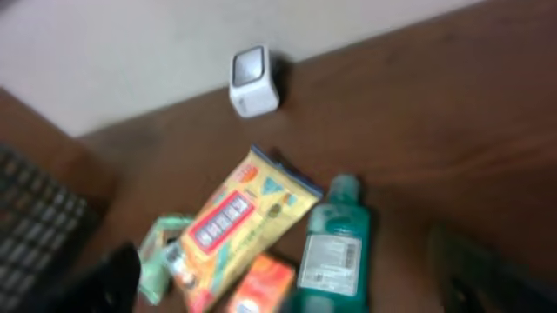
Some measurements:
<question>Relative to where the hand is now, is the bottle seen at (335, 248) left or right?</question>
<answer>right</answer>
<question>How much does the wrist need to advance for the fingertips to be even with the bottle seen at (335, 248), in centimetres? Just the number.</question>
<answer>15.2</answer>
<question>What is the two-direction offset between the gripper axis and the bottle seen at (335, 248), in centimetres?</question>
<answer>right 6.0; down 13.6</answer>
